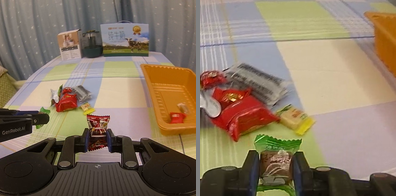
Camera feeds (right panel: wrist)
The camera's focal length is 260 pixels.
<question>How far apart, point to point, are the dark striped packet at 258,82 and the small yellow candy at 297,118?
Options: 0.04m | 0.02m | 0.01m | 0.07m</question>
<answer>0.07m</answer>
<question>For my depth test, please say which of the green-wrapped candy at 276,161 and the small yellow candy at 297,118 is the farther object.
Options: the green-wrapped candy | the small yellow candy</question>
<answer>the small yellow candy</answer>
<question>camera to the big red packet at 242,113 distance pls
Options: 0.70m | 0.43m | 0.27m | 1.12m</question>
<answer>0.27m</answer>
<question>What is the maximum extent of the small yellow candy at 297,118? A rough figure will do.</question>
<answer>0.04m</answer>
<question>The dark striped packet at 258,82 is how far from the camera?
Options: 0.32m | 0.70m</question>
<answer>0.32m</answer>
